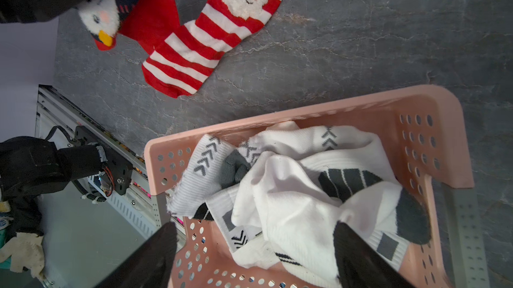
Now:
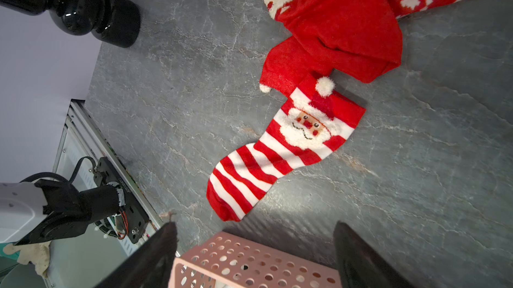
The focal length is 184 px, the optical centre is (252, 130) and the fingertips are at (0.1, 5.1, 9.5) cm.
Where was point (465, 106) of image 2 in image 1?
out of view
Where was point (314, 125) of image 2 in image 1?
out of view
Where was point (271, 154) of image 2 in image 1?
[215, 31]
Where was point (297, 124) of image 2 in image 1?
out of view
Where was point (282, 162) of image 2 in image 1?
[228, 36]
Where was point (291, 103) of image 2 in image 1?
out of view
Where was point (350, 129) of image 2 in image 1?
out of view
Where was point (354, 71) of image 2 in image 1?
out of view
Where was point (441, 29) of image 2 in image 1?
out of view
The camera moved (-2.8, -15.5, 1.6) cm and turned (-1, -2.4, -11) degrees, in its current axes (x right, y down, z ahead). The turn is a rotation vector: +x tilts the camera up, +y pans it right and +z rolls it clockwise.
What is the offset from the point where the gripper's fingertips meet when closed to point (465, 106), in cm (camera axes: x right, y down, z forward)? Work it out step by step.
In image 1: out of view, so can't triangulate
Depth ≈ 16.7 cm
Right of the camera ≈ 19.4 cm
Down from the camera ≈ -2.0 cm
Offset = (right, down, depth) - fingertips = (19.4, -2.0, 16.7) - (0.1, 5.1, 9.5) = (19.3, -7.1, 7.2) cm
Between the fingers? no
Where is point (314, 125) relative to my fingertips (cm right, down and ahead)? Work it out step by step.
In image 1: out of view, so can't triangulate
Depth ≈ 21.3 cm
Right of the camera = (x - centre x) * depth / focal length = (314 - 252) * 21.3 / 184 = 7.2 cm
Down from the camera = (y - centre y) * depth / focal length = (125 - 130) * 21.3 / 184 = -0.6 cm
Offset = (right, down, depth) - fingertips = (7.2, -0.6, 21.3) - (0.1, 5.1, 9.5) = (7.1, -5.7, 11.8) cm
Between the fingers? no
